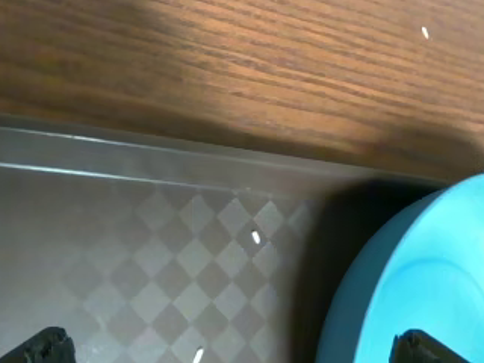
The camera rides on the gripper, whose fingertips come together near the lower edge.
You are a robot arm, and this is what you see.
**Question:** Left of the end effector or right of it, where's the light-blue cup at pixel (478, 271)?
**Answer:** Right.

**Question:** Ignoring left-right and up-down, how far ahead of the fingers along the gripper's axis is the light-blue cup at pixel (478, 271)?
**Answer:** 158 millimeters.

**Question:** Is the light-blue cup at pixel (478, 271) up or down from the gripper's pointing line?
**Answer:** Down.

